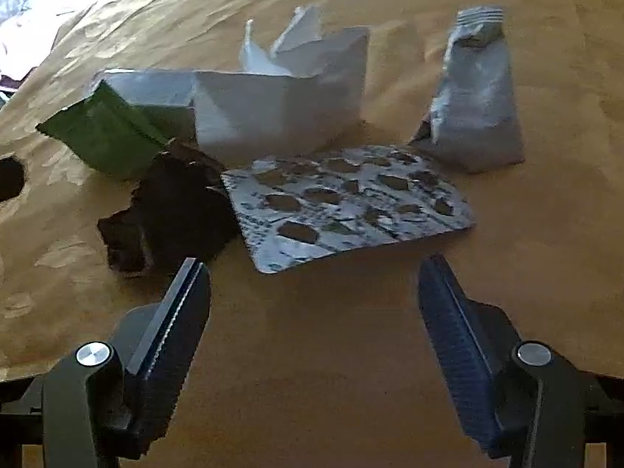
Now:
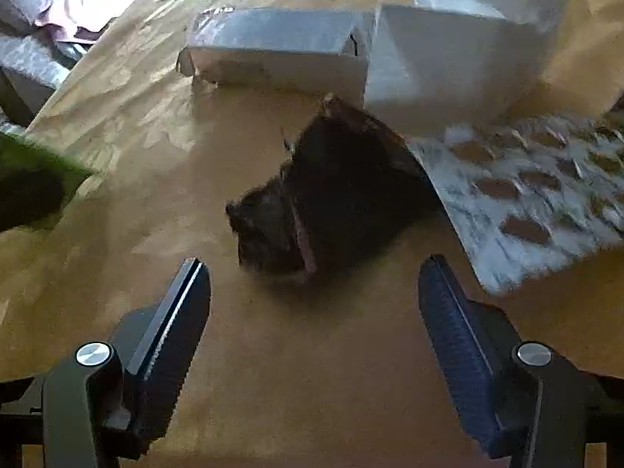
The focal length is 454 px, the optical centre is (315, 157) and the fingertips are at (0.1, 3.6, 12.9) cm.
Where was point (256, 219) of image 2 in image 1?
[119, 235]
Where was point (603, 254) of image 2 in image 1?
[370, 250]
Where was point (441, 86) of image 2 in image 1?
[252, 129]
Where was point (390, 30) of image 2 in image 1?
[206, 90]
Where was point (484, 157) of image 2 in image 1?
[280, 181]
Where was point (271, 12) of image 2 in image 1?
[147, 73]
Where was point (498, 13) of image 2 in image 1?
[286, 71]
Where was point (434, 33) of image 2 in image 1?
[239, 90]
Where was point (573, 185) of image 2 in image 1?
[352, 200]
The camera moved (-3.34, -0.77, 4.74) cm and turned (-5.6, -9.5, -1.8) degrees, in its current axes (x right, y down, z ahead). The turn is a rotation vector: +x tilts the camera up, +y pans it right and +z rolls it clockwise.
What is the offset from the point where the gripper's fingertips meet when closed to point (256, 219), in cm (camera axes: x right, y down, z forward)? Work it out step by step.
In image 1: (119, 235)
Lens distortion: too large to triangulate
Depth by eye ≈ 13.2 cm
Right of the camera = (x − centre x) × depth ÷ focal length = (256 − 315) × 13.2 ÷ 454 = -1.7 cm
Down from the camera = (y − centre y) × depth ÷ focal length = (219 − 157) × 13.2 ÷ 454 = 1.8 cm
Offset = (right, down, depth) − fingertips = (-1.7, 1.8, 13.2) − (0.1, 3.6, 12.9) = (-1.8, -1.8, 0.3) cm
Between the fingers? maybe
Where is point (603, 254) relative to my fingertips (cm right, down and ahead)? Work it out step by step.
In image 1: (370, 250)
Lens distortion: too large to triangulate
Depth by eye ≈ 11.8 cm
Right of the camera ≈ 9.0 cm
Down from the camera ≈ 3.0 cm
Offset = (right, down, depth) − fingertips = (9.0, 3.0, 11.8) − (0.1, 3.6, 12.9) = (8.9, -0.6, -1.1) cm
Between the fingers? no
